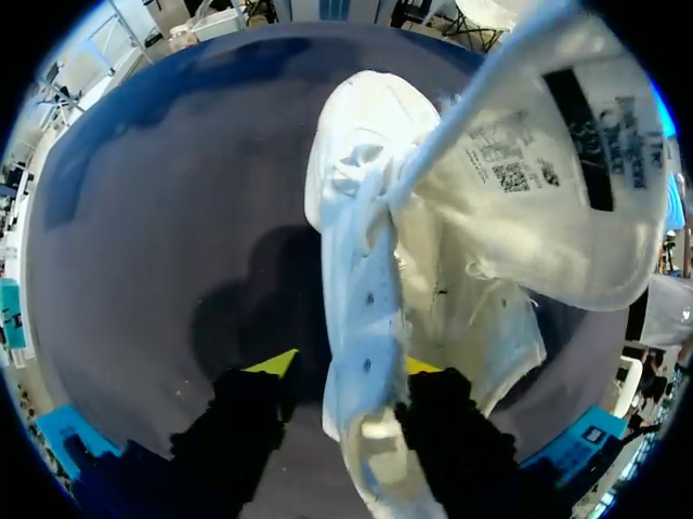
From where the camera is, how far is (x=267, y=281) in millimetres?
156

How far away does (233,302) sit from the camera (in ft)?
0.503

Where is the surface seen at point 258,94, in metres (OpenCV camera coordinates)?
(-0.081, -0.161, 0.160)

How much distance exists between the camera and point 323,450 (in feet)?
0.501

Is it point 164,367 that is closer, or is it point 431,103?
point 164,367

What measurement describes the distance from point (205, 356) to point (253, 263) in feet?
0.291

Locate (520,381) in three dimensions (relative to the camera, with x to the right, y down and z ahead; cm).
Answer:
(19.0, 12.6, 16.9)

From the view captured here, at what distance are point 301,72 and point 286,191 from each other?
5.37 inches

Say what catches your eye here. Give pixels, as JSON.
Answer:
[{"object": "tongue", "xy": [541, 161]}]

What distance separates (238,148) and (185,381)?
0.206m

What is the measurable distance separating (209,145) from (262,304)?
146mm

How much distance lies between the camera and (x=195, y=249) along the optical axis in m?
0.152

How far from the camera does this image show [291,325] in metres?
0.156

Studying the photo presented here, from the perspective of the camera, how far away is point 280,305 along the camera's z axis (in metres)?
0.156

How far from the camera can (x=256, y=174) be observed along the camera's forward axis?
158 mm

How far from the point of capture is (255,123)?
0.159m
